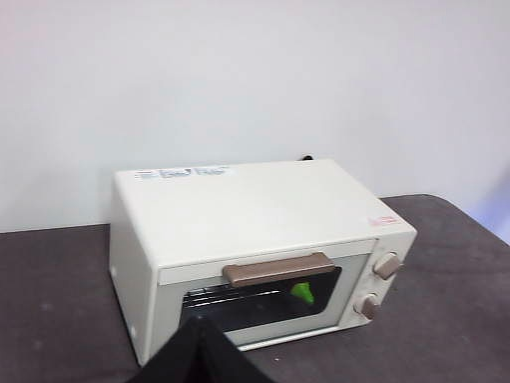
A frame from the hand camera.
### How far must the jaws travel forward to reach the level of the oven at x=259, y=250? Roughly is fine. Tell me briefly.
Something like 37 cm.

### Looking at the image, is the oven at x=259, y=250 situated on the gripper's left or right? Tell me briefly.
Confirmed: right.

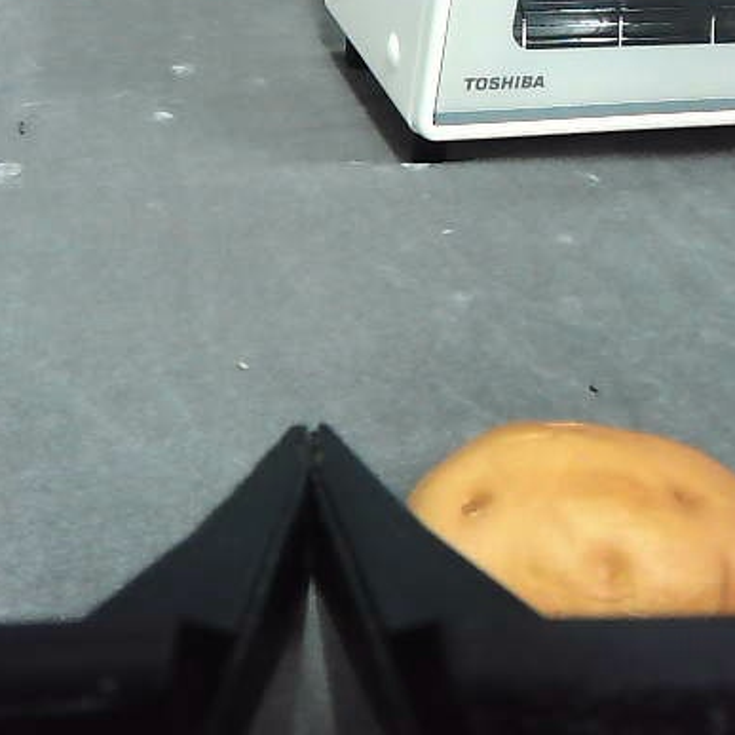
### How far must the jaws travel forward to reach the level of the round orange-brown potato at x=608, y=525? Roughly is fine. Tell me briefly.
Something like 5 cm.

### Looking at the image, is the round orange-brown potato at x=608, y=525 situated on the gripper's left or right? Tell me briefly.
Confirmed: right.

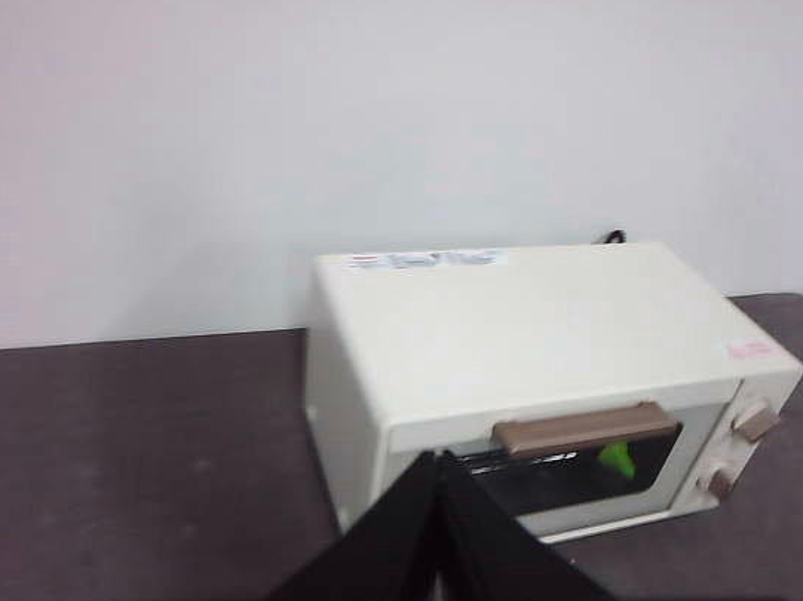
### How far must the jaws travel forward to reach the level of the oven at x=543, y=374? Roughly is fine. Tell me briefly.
Something like 34 cm.

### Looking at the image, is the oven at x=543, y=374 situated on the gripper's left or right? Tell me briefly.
Confirmed: right.

